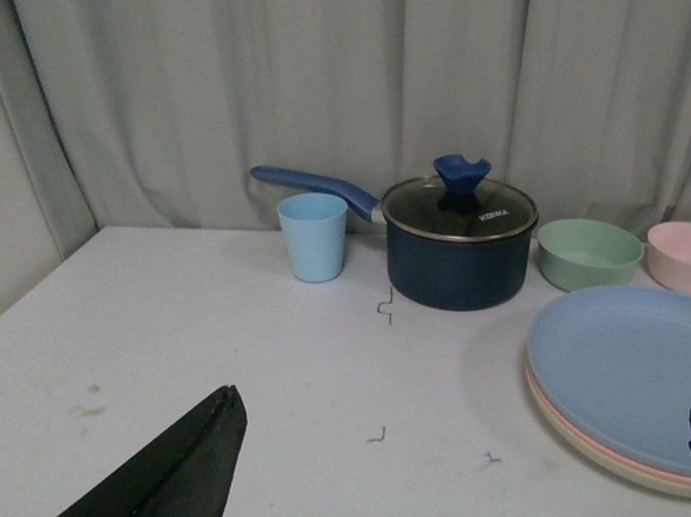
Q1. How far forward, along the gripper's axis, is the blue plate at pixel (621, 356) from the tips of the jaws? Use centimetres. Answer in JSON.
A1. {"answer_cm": 32.2}

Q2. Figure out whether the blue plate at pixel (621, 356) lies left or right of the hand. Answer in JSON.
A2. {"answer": "right"}

